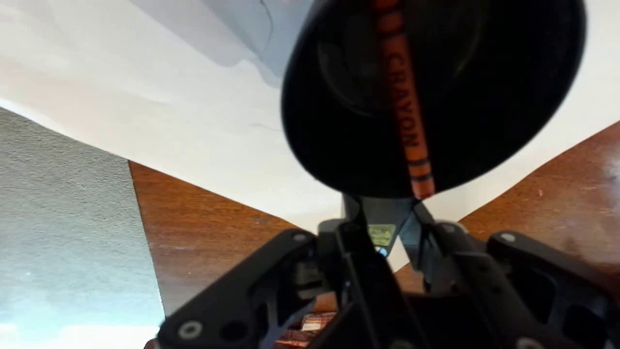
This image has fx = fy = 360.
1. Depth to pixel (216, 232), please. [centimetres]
About 25.2 centimetres.
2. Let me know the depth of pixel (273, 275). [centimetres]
Estimated at 10.1 centimetres.
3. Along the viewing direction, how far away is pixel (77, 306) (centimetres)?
Somewhere near 192.0 centimetres.
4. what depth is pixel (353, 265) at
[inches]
Depth: 3.9 inches.
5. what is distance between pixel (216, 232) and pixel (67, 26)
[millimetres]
Somewhere around 153 millimetres.
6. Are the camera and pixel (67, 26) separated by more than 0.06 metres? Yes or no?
Yes
